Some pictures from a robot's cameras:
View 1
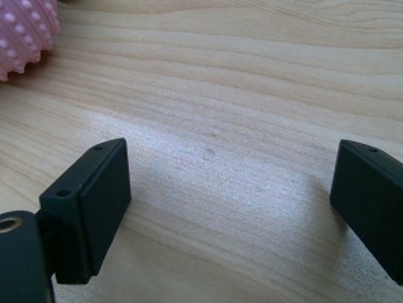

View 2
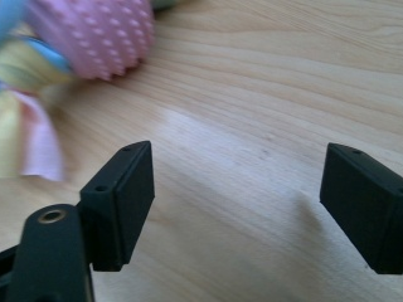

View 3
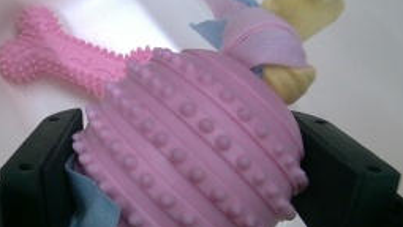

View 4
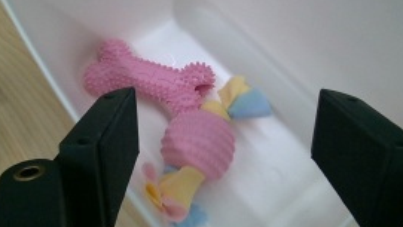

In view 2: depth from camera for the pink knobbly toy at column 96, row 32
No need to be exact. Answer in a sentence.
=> Its depth is about 0.11 meters.
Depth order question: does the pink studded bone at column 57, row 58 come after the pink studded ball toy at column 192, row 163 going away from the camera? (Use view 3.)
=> yes
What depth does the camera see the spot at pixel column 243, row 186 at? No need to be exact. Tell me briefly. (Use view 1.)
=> 0.10 meters, roughly.
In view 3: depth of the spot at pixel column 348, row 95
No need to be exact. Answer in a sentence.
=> Its depth is about 0.21 meters.
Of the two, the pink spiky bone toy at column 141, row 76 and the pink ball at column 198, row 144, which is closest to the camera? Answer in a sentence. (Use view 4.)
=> The pink ball is nearer the lens.
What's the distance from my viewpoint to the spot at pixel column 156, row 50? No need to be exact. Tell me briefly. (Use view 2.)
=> Approximately 0.16 meters.
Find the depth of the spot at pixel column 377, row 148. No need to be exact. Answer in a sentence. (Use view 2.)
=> The depth is 0.12 meters.
